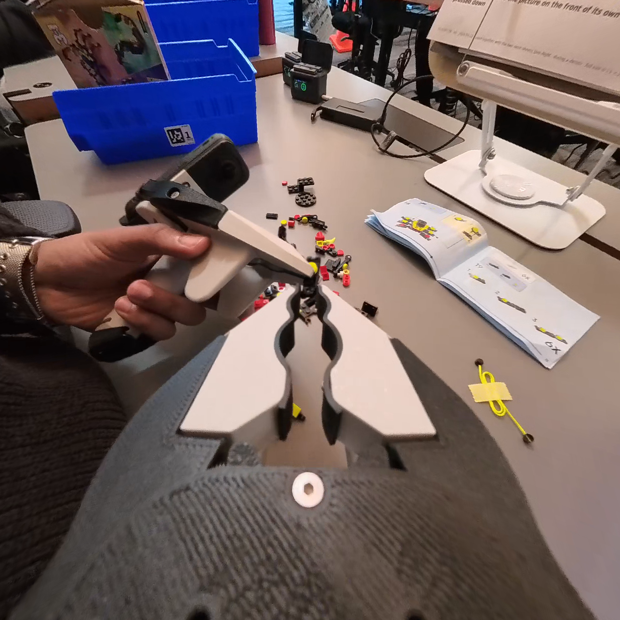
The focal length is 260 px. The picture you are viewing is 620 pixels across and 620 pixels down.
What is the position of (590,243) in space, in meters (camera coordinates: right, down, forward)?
(0.373, -0.088, 0.347)

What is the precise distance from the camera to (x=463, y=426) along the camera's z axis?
66 mm

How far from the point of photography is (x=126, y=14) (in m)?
0.374

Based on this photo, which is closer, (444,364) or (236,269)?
(236,269)

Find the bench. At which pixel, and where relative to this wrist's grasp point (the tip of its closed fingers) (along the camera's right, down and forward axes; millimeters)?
[386, 188], offset (121, -179, 261)

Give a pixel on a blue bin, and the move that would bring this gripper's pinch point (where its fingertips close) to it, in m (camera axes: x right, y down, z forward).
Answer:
(161, 114), offset (-0.230, -0.288, 0.249)

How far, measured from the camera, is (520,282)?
0.991ft

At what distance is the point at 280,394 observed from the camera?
0.073 m

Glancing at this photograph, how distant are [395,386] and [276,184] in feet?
1.354

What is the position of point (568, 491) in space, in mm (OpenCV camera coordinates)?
(192, 135, 193)

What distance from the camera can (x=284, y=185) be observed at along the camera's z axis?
412mm

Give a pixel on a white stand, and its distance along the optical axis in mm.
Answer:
(516, 198), 383 mm

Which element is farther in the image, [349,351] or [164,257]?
[164,257]

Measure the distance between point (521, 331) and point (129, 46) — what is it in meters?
0.661

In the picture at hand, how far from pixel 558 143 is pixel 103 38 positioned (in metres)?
2.348

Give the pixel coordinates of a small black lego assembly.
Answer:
[309, 289]

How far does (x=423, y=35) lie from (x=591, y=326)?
91.98 inches

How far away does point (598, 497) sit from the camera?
19.1 centimetres

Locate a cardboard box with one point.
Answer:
(100, 43)

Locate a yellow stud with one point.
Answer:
[314, 266]

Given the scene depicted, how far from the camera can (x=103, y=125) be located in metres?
0.389

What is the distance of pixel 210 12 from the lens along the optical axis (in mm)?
592

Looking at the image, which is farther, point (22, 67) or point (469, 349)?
point (22, 67)
